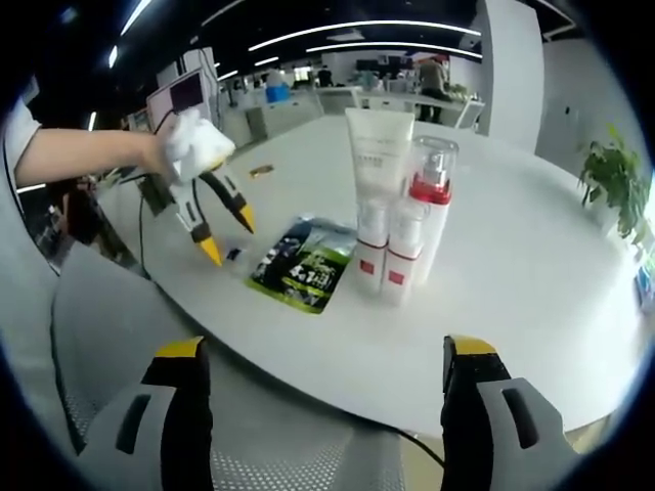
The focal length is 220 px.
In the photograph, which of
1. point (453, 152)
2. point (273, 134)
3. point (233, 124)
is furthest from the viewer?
point (233, 124)

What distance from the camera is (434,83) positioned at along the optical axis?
2.800 metres

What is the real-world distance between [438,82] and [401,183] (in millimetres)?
4454

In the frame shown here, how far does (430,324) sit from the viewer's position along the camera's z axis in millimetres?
205

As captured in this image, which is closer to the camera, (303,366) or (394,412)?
(394,412)

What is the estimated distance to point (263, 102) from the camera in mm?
2634

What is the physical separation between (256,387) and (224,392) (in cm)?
4.0

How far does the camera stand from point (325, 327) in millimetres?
222

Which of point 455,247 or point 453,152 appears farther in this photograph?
point 455,247

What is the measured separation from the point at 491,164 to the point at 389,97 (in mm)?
2027

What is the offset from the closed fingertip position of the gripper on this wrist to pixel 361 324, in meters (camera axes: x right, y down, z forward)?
(0.029, 0.028, 0.092)

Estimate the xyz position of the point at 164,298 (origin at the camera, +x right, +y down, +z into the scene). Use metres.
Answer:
(-0.262, 0.085, 0.279)

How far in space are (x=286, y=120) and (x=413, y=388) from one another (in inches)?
119.67

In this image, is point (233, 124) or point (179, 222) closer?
point (179, 222)

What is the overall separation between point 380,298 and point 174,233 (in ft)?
1.430

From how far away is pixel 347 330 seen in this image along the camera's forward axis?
216 mm

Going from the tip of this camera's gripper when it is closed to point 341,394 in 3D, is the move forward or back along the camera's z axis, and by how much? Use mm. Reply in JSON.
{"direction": "forward", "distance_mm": 40}

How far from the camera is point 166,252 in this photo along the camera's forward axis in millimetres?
356

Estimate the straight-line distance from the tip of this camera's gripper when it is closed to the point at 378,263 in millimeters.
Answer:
89

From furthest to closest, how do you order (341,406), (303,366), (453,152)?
(303,366), (341,406), (453,152)

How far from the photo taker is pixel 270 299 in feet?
0.841

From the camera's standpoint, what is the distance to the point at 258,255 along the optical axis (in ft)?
1.039

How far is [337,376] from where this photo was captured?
0.181m

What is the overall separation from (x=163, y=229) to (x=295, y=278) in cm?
39.3

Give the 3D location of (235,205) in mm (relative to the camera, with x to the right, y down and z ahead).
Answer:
(-129, -61, 297)

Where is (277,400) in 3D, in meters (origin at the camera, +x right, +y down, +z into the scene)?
(-0.047, 0.157, 0.177)

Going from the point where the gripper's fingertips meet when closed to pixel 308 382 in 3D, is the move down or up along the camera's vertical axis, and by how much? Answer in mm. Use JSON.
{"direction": "down", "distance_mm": 75}
